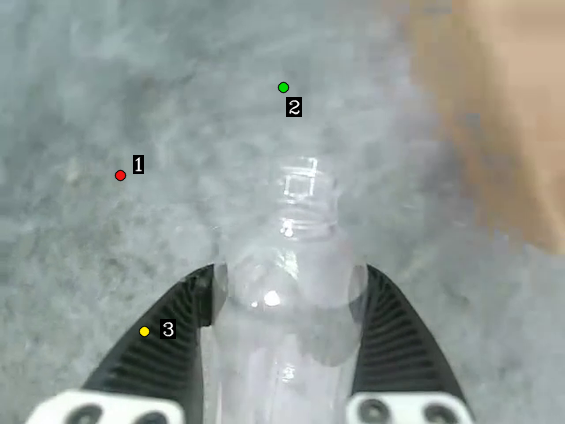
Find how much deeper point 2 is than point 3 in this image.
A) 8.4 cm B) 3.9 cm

A) 8.4 cm

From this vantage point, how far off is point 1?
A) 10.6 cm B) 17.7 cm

B) 17.7 cm

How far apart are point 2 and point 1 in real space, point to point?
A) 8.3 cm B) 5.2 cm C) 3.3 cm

A) 8.3 cm

